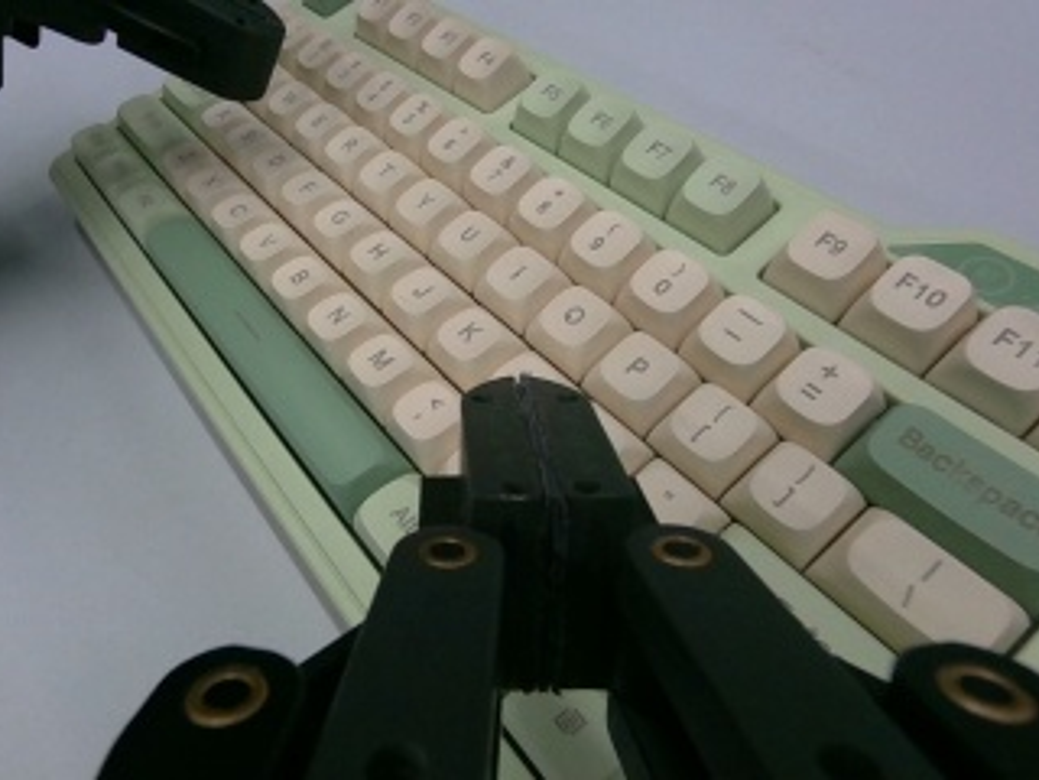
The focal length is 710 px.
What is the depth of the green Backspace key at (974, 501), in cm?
11.6
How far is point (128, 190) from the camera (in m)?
0.222
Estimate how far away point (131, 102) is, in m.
0.250
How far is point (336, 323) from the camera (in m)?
0.170
